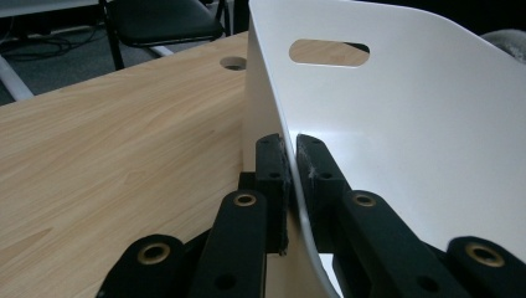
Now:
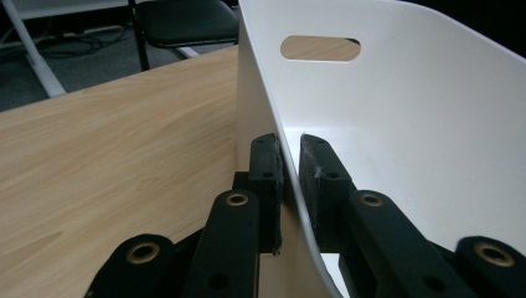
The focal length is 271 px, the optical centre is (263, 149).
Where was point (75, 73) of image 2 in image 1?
[43, 76]
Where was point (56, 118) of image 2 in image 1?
[34, 118]
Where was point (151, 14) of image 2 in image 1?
[124, 12]
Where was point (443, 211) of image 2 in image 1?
[416, 187]
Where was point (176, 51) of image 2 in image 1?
[150, 50]
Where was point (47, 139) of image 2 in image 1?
[26, 139]
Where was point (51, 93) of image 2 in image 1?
[18, 97]
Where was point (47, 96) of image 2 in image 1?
[14, 100]
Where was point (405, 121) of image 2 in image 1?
[378, 106]
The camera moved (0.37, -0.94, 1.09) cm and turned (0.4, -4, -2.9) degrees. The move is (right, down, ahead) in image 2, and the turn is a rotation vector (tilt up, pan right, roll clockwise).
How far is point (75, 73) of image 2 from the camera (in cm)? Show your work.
Match in image 1: (43, 76)
Lens distortion: small
Corrected for the turn = (43, 76) rotated by (-0.4, 4, 2.9) degrees = (77, 72)
Parallax in x = 77 - 75 = 2 px, too small to triangulate
Estimated depth ≈ 144.2 cm
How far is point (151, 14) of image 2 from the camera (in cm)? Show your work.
Match in image 1: (124, 12)
Lens distortion: small
Corrected for the turn = (124, 12) rotated by (-0.4, 4, 2.9) degrees = (154, 12)
Parallax in x = 154 - 151 = 3 px, too small to triangulate
Estimated depth ≈ 100.1 cm
